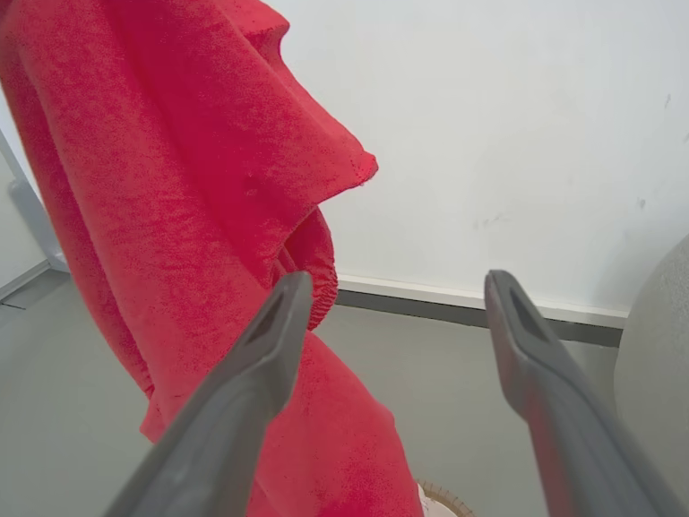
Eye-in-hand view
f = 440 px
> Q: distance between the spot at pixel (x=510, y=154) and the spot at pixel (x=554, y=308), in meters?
Around 0.246 m
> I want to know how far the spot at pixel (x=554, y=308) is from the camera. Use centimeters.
Around 61.1 cm
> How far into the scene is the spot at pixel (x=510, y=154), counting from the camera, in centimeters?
Around 53.6 cm
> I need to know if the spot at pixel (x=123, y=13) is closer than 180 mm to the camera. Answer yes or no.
Yes
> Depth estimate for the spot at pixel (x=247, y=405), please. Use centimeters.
Around 7.8 cm
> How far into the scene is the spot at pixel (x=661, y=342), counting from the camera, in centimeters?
Around 33.6 cm
